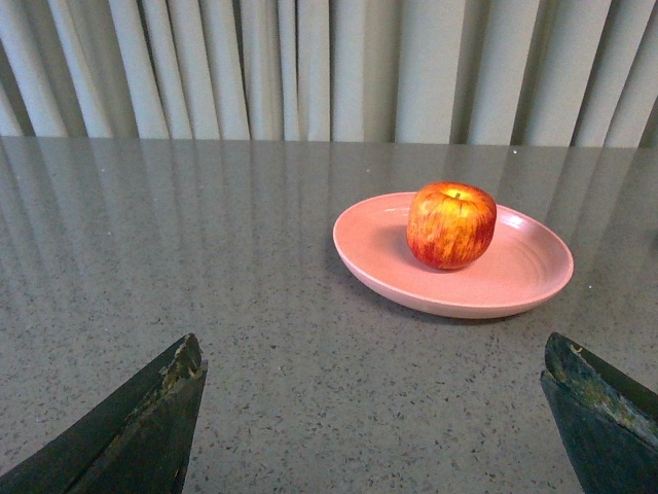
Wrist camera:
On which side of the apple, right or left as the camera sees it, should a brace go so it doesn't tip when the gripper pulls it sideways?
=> left
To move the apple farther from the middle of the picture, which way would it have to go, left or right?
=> right
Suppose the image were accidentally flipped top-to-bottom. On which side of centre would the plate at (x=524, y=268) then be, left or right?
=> right
